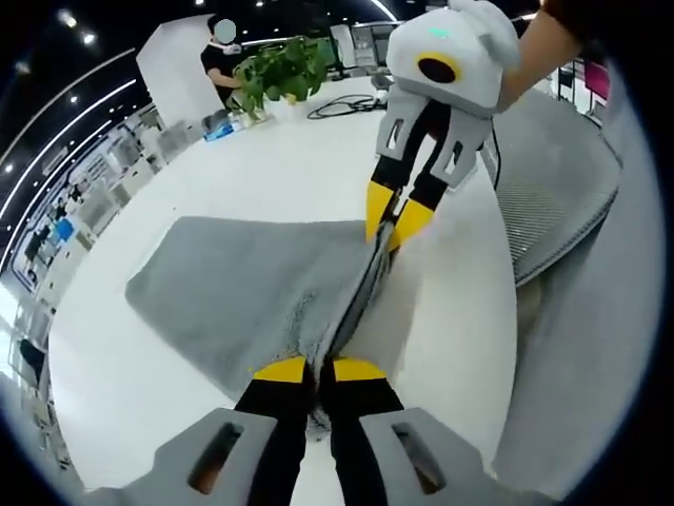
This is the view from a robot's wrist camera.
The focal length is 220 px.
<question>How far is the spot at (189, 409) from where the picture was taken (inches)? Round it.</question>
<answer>6 in</answer>
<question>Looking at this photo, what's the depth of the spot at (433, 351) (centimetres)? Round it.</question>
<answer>15 cm</answer>
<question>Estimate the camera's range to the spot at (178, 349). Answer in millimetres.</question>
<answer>180 mm</answer>
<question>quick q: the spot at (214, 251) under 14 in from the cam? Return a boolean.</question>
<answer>True</answer>
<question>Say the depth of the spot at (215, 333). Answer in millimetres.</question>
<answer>182 mm</answer>
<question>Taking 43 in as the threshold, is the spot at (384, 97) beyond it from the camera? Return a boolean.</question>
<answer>False</answer>
